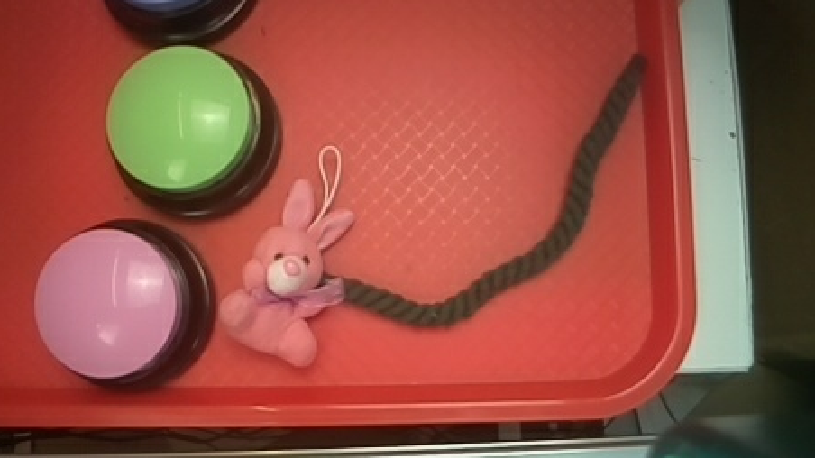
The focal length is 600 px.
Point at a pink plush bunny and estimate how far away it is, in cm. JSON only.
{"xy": [264, 316], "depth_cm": 27.8}
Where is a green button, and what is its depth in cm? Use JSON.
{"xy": [181, 114], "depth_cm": 28.3}
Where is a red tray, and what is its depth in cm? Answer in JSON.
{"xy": [457, 51], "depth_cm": 32.3}
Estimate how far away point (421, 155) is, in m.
0.32
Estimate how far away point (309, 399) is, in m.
0.30
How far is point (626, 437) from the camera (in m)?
0.30
